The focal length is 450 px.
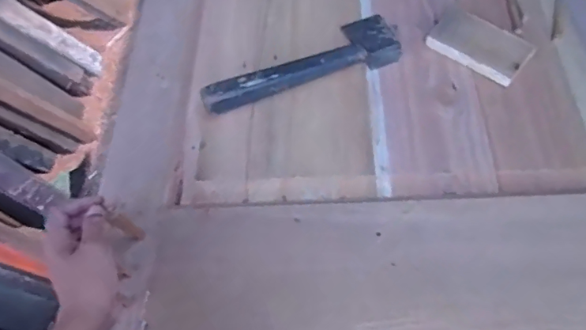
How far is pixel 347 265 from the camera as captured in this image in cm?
58.7

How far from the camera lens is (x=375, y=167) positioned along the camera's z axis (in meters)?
0.66

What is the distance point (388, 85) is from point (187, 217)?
0.37 metres

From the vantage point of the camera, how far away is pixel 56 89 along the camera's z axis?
163.2cm

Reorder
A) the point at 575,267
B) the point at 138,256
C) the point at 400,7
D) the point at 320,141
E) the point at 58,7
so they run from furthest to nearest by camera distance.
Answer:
the point at 58,7 > the point at 400,7 > the point at 320,141 > the point at 138,256 > the point at 575,267

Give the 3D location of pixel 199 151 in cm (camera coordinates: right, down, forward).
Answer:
(-13.9, -2.1, 70.1)

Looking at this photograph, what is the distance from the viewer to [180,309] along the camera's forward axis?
586 millimetres

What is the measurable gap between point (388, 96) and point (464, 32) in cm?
16.1

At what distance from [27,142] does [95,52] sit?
45.7 centimetres

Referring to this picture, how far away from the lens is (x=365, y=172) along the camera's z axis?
0.66 meters

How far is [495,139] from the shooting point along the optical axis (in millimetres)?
666

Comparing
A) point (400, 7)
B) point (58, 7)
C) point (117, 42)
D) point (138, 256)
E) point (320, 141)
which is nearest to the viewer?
point (138, 256)

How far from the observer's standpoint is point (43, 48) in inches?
63.99

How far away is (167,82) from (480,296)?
0.57m

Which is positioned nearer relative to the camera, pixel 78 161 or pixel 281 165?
pixel 281 165

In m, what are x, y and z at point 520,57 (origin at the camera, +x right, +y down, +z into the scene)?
(0.367, -0.173, 0.695)

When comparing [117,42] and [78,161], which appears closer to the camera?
[78,161]

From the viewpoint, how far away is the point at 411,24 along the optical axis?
788 mm

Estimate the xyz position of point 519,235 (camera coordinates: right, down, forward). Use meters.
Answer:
(0.289, 0.090, 0.557)

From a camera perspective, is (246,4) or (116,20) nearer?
(246,4)

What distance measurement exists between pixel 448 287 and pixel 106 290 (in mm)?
396

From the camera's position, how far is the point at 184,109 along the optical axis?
2.459 feet

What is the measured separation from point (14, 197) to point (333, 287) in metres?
1.16
